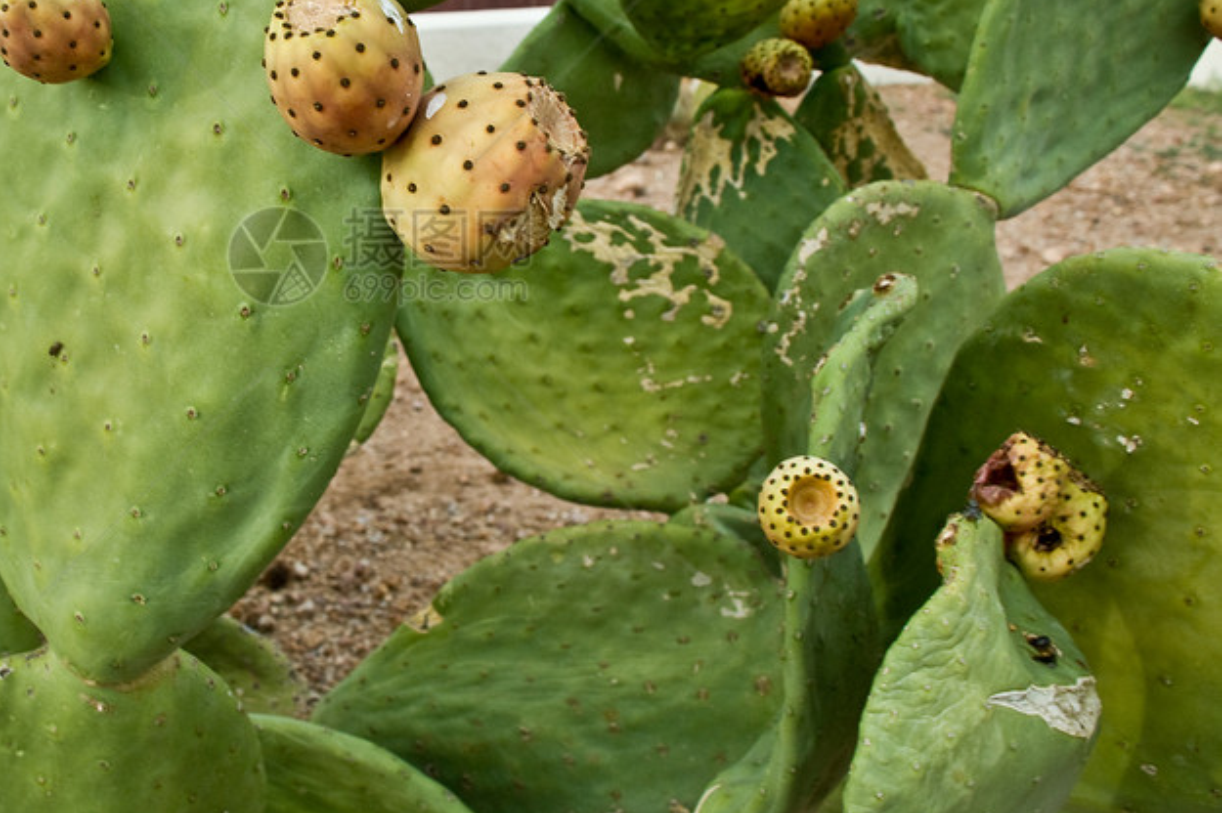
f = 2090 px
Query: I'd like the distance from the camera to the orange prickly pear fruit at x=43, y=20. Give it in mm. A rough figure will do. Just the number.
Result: 784
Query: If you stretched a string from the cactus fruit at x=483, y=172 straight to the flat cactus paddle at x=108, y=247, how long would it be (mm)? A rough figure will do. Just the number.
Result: 181
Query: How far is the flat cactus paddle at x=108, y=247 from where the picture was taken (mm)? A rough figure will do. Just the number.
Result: 835
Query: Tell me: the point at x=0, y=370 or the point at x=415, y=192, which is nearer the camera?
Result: point at x=415, y=192
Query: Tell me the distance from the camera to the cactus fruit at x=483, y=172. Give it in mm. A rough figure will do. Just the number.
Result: 728
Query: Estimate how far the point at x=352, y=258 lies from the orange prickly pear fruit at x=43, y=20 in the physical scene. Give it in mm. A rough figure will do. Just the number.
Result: 147
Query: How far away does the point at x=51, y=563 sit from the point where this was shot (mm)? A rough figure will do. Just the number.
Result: 855
